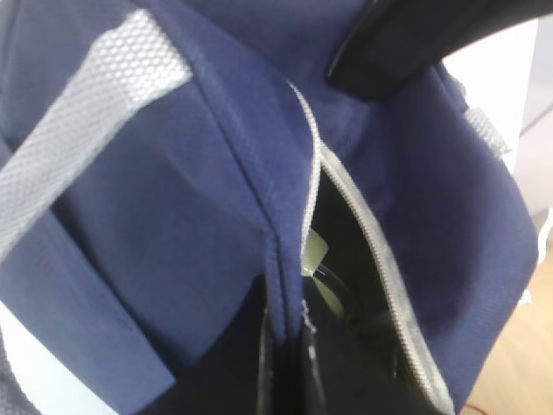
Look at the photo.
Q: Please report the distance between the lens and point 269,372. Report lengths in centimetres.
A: 7.5 cm
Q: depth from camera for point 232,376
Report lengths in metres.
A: 0.073 m
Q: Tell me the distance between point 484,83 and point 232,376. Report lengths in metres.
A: 0.532 m
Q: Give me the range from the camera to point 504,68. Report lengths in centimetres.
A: 53.0 cm
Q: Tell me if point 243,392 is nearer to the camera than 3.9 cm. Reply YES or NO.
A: NO
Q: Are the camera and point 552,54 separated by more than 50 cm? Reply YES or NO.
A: YES
